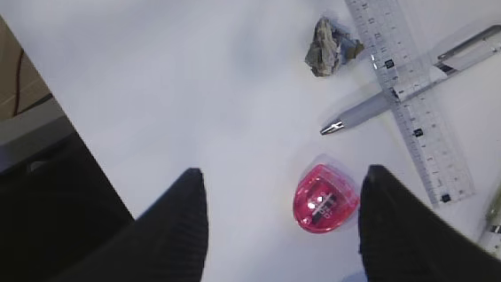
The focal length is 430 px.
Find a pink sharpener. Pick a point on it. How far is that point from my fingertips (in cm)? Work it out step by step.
Where the fingertips would meet: pixel (281, 178), depth ≈ 12.1 cm
Pink sharpener: pixel (326, 198), depth ≈ 28.5 cm
Forward = object depth - fingertip depth = 28.5 - 12.1 = 16.4 cm
Right of the fingertips ≈ 2.8 cm
Down from the fingertips ≈ 4.7 cm
Distance = sqrt(forward^2 + right^2 + down^2) = sqrt(16.4^2 + 2.8^2 + 4.7^2) = 17.3 cm
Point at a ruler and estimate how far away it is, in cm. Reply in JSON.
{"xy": [408, 91], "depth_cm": 28.3}
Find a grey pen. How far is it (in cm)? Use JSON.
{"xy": [426, 77], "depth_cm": 28.2}
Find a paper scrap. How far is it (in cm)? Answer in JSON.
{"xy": [330, 46], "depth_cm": 27.9}
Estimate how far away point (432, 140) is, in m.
0.288
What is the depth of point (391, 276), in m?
0.093
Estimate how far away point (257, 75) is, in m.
0.303
